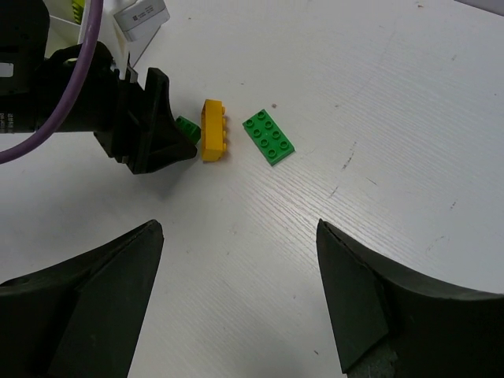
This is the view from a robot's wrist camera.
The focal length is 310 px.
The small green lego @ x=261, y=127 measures 3.2 centimeters across.
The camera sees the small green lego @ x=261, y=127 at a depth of 35.4 centimeters.
